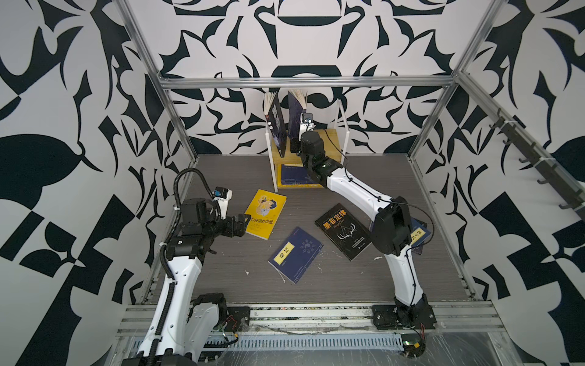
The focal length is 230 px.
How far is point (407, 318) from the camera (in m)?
0.66
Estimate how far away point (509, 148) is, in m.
0.73
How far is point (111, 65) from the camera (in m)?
0.72
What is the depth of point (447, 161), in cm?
101.9
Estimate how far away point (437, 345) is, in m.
0.71
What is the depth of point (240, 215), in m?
0.70
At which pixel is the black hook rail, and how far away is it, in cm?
(515, 136), 66.4 cm
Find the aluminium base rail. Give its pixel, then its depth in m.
(472, 317), 0.774 m
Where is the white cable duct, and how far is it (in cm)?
(371, 342), 71.6 cm
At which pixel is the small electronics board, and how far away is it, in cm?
(414, 346), 71.4 cm
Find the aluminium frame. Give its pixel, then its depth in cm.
(459, 81), 90.7 cm
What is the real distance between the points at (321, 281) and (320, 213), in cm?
27.5
